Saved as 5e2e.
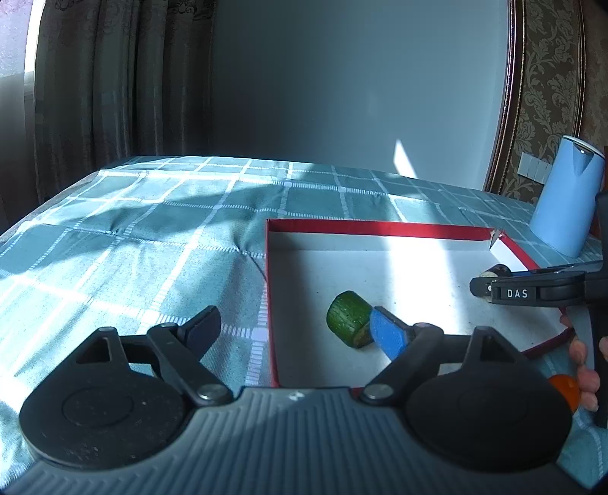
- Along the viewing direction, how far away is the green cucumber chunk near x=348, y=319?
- 18.3 cm.
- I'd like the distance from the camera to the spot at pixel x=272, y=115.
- 111.5 cm.
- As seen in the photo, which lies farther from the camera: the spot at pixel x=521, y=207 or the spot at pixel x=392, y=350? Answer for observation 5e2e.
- The spot at pixel x=521, y=207.
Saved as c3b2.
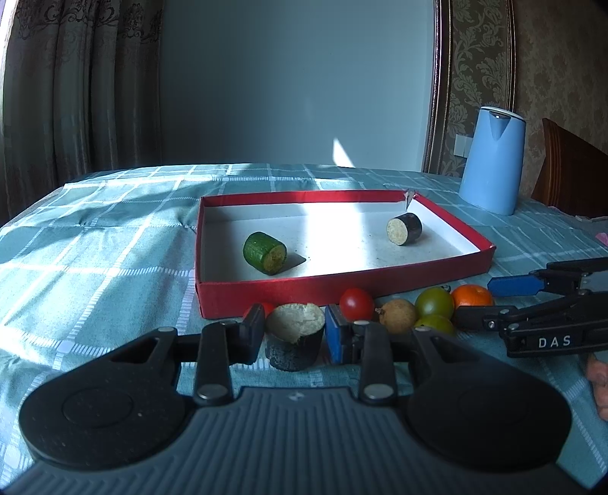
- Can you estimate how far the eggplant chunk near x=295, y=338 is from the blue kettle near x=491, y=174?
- 58.1 cm.
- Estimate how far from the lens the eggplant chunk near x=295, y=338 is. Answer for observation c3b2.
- 13.8 cm.
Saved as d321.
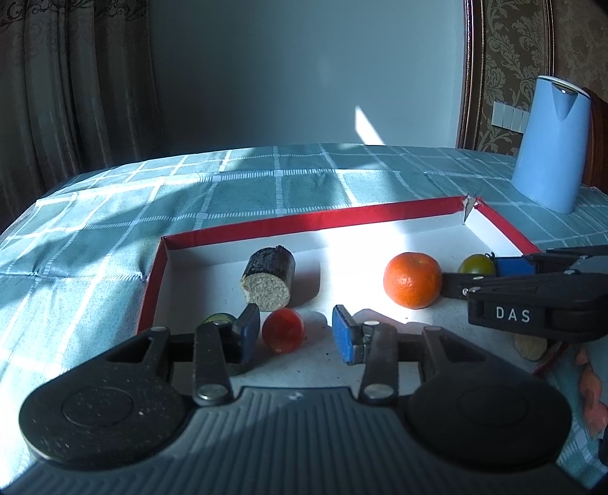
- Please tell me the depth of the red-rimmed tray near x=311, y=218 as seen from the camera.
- 24.1 cm.
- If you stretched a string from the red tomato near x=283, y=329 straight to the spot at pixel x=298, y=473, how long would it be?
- 11.7 cm.
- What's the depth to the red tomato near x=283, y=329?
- 15.4 cm.
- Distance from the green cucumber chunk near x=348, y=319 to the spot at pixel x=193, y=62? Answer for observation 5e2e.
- 124.2 cm.
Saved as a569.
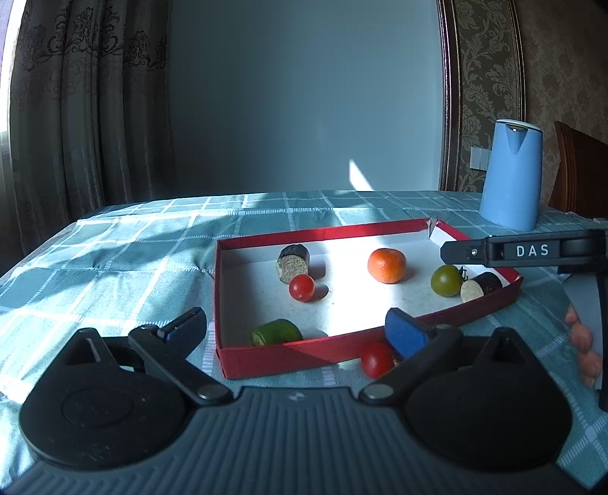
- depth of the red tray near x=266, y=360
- 17.8 cm.
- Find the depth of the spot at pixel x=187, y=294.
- 27.9 cm.
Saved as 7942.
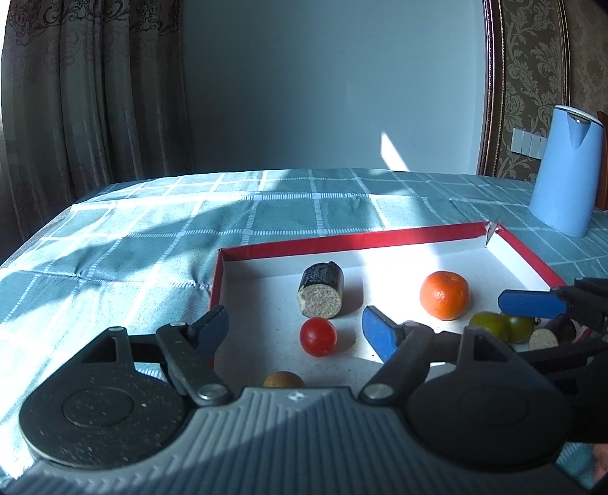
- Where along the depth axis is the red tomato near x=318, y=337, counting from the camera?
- 17.3 cm.
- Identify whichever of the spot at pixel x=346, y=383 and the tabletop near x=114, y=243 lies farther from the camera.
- The tabletop near x=114, y=243.
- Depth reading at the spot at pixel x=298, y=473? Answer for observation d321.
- 3.7 cm.
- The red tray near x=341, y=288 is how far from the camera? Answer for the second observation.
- 21.5 cm.
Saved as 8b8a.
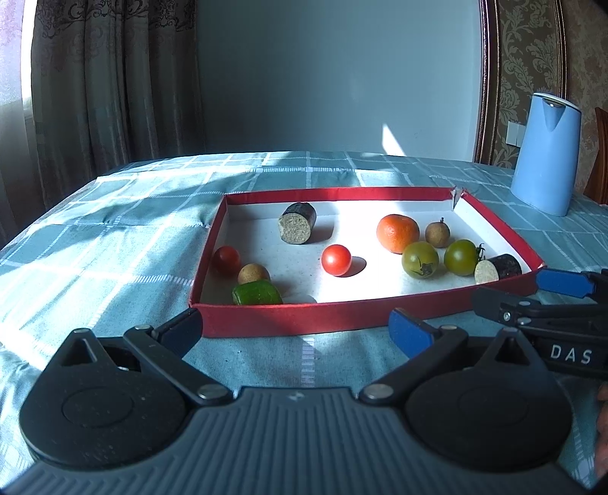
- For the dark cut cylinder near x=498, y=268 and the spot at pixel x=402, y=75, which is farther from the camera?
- The spot at pixel x=402, y=75.
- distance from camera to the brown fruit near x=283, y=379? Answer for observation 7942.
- 14.4 cm.
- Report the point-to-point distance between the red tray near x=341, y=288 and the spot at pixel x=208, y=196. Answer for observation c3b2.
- 21.1 cm.
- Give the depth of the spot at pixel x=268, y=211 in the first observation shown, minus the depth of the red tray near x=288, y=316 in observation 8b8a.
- 20.4 cm.
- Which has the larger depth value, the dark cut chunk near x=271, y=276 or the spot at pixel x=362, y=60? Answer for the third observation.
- The spot at pixel x=362, y=60.
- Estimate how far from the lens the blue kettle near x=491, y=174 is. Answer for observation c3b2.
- 49.0 cm.
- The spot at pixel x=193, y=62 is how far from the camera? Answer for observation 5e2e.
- 98.7 cm.
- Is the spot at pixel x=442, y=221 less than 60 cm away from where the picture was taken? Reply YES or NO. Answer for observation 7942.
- YES.
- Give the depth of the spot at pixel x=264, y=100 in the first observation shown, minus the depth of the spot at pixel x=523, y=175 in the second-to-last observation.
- 29.7 cm.
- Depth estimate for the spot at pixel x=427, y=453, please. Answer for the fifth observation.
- 3.8 cm.
